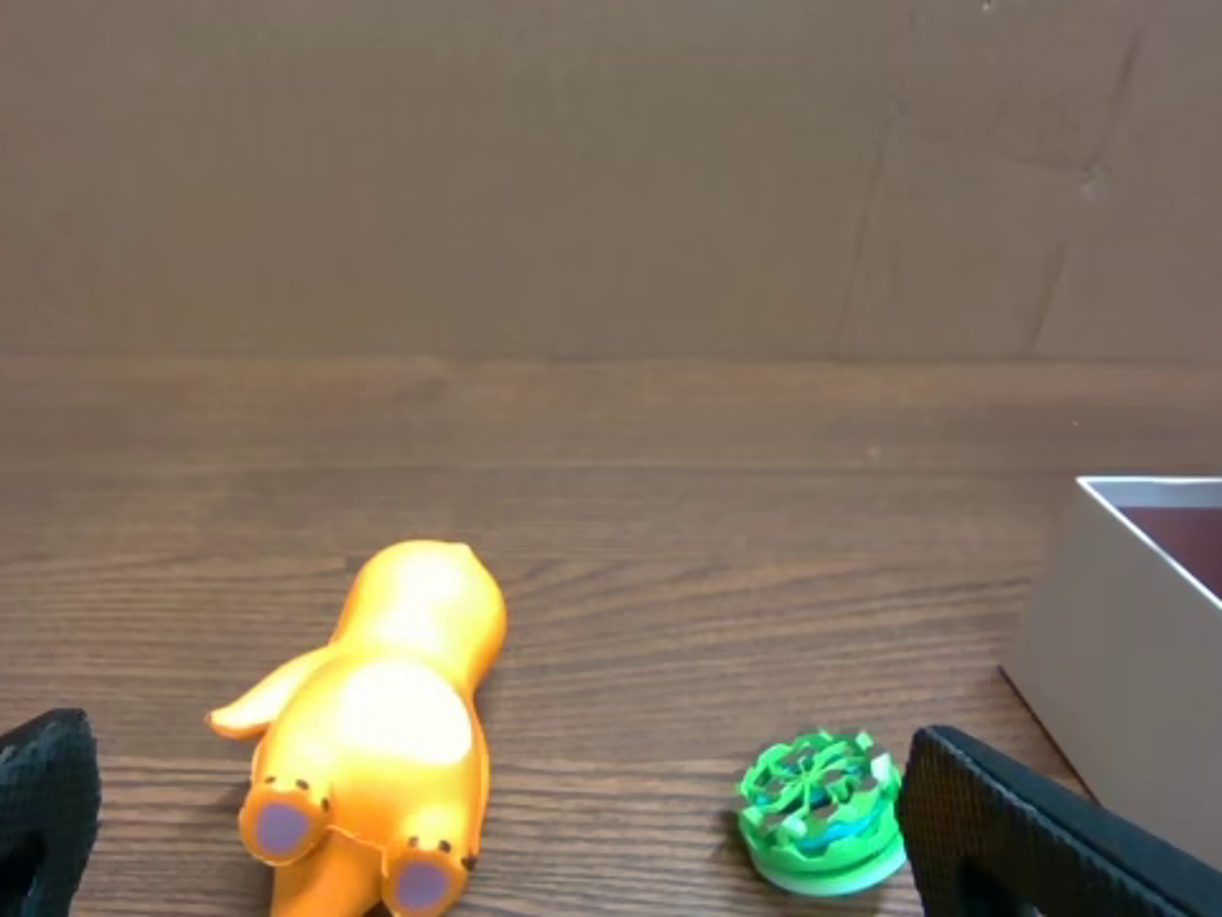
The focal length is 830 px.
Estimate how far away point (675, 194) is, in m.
0.55
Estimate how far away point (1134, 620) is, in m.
0.26
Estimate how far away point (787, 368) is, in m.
0.59
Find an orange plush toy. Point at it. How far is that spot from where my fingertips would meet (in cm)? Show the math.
Where the fingertips would meet: at (497, 754), depth ≈ 9.5 cm
Orange plush toy: at (362, 813), depth ≈ 20.9 cm
Forward = object depth - fingertip depth = 20.9 - 9.5 = 11.4 cm
Right of the fingertips ≈ -3.5 cm
Down from the fingertips ≈ 5.6 cm
Total distance = sqrt(forward^2 + right^2 + down^2) = sqrt(11.4^2 + (-3.5)^2 + 5.6^2) = 13.2 cm
